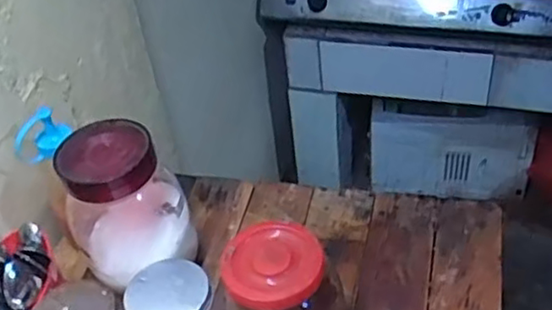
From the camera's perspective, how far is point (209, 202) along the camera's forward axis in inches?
36.46

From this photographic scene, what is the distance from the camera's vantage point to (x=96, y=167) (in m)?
0.695

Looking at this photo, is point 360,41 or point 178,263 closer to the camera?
point 178,263

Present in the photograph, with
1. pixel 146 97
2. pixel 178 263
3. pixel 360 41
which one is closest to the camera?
pixel 178 263

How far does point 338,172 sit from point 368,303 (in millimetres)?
1110

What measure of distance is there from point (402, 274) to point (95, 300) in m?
0.359

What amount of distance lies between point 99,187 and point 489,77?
3.403 feet

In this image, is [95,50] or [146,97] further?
[146,97]

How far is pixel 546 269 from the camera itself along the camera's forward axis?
1.631m

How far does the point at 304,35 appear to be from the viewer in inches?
61.32

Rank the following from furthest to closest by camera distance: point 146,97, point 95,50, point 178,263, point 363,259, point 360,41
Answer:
1. point 360,41
2. point 146,97
3. point 95,50
4. point 363,259
5. point 178,263

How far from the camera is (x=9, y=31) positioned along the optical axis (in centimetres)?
80.0

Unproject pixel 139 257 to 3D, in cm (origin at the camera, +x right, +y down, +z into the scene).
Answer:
(-15.7, 12.0, 77.5)

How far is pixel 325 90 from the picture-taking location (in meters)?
1.645

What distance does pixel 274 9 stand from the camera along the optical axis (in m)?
1.564

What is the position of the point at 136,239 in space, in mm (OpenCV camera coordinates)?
(-159, 98, 768)

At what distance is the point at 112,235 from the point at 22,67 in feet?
0.783

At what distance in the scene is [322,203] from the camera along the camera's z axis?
0.892m

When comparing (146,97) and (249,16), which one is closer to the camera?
(146,97)

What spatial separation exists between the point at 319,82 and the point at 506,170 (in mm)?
605

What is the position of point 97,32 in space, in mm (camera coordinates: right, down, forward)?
(-255, -176, 977)

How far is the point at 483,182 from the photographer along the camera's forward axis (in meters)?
1.810

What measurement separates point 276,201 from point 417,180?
1062mm
